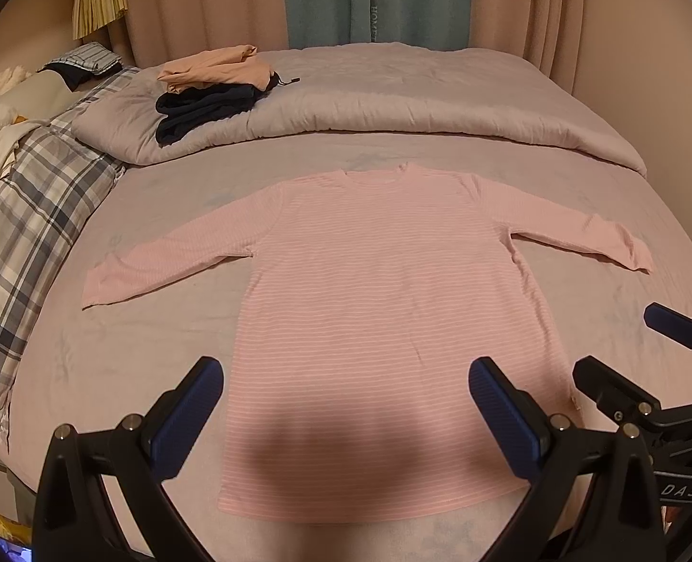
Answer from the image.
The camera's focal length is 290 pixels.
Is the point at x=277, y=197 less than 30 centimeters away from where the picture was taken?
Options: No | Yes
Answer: No
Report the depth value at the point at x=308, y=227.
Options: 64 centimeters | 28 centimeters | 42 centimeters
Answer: 42 centimeters
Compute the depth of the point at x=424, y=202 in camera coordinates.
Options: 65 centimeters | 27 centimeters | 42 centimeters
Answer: 42 centimeters
